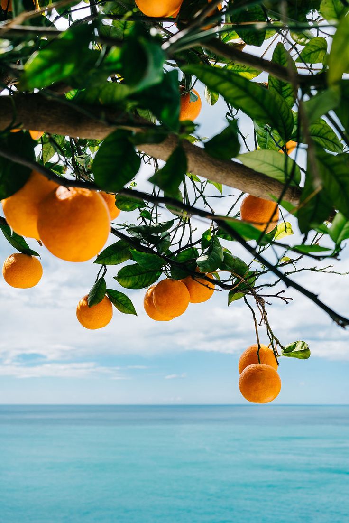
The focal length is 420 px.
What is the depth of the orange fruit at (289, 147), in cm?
60.1
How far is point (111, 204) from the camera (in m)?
0.766
